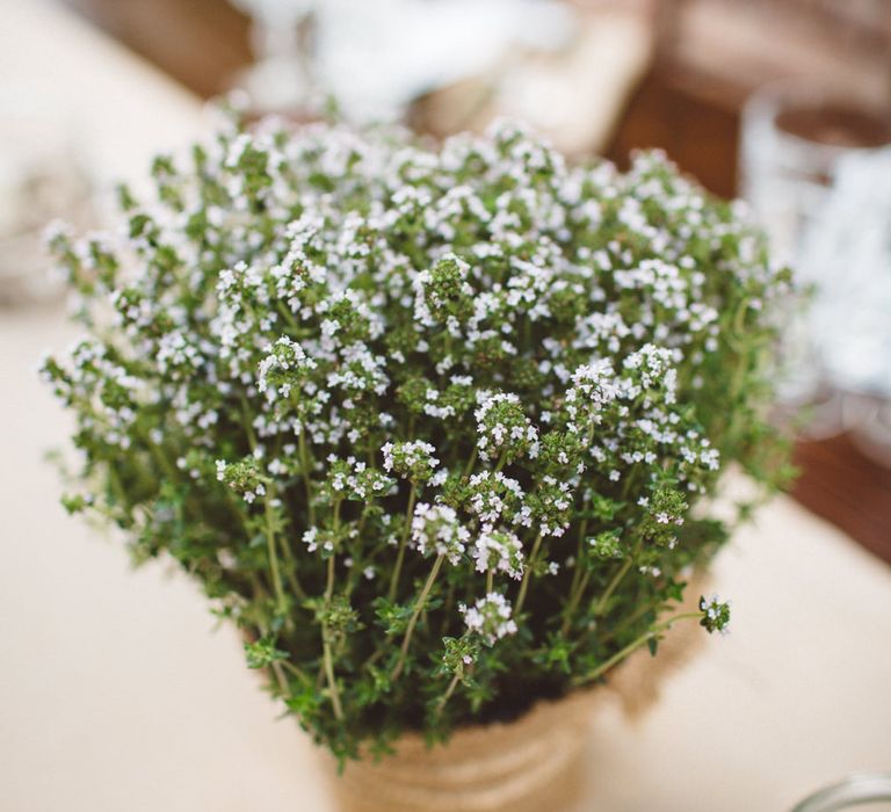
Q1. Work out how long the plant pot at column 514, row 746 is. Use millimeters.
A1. The physical length of the plant pot at column 514, row 746 comes to roughly 132 millimeters.

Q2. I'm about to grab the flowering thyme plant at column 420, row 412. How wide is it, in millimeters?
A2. The breadth of the flowering thyme plant at column 420, row 412 is about 225 millimeters.

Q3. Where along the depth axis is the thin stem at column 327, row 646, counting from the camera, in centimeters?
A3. Relative to the camera, the thin stem at column 327, row 646 sits at a depth of 40.8 centimeters.

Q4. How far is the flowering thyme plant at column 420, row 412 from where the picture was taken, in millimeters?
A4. The range from the camera to the flowering thyme plant at column 420, row 412 is 408 millimeters.

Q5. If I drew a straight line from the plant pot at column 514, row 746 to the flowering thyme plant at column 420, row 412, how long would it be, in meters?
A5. The plant pot at column 514, row 746 and the flowering thyme plant at column 420, row 412 are 0.125 meters apart.

